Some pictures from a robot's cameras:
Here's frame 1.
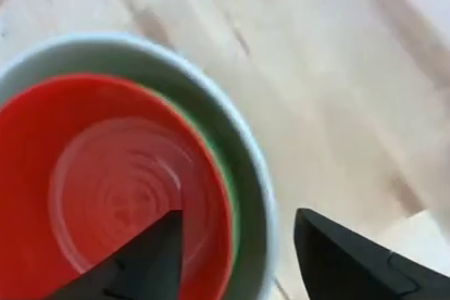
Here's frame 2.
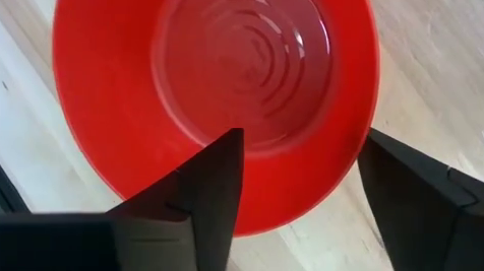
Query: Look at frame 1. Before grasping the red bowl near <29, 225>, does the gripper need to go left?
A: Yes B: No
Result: A
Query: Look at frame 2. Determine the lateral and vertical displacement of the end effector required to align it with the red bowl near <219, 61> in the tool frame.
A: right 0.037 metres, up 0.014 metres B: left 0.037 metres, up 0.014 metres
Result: B
